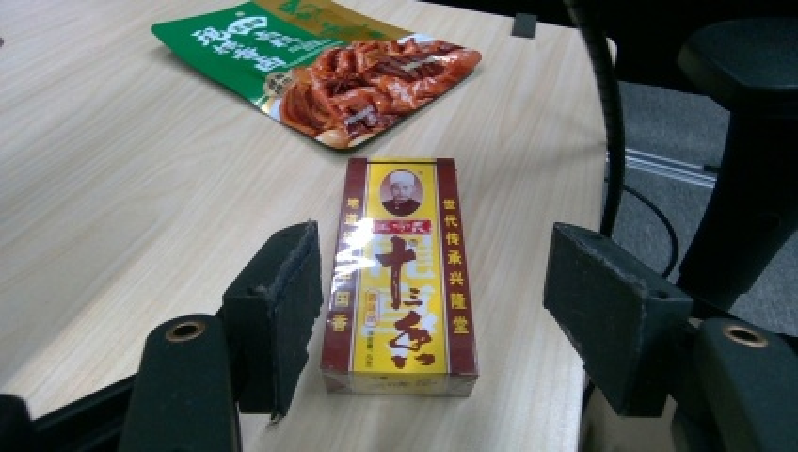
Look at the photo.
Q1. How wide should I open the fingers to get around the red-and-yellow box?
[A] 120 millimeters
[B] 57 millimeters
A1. B

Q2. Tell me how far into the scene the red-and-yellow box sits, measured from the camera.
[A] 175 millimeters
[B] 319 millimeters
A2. A

